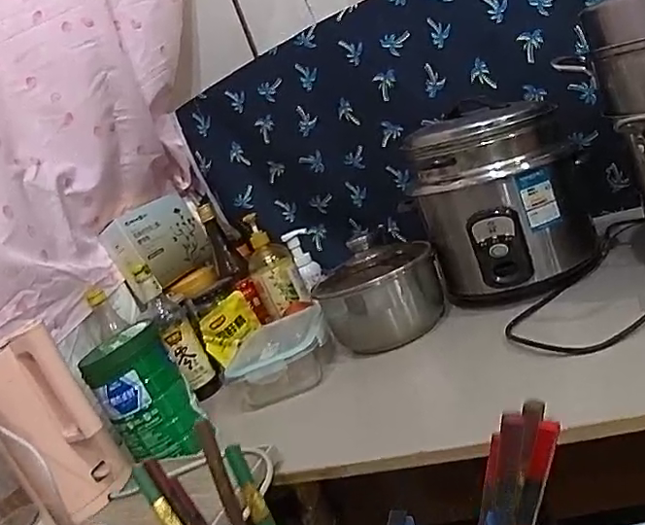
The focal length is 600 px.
Q: what depth is the spot at pixel (311, 26) at
Measure in meters. Leave out the unit.
A: 1.073
Q: Please verify whether the lens is less than 2.2m from the spot at pixel (292, 237).
A: Yes.
Q: The spot at pixel (292, 237) to the spot at pixel (311, 26), how far? Measure in meters. Leave out the unit.
A: 0.406
Q: what depth is the spot at pixel (118, 80) at
Measure in meters. Leave out the unit.
A: 1.071
Q: The spot at pixel (542, 299) is how far from the camera? Measure in meters. Leave out the unit.
A: 0.778
Q: From the camera's point of view, is the spot at pixel (587, 256) more than 0.5m away?
A: Yes.
Q: What's the range from the camera to the spot at pixel (349, 269)? Measure in meters. Leave out the unit.
A: 0.861
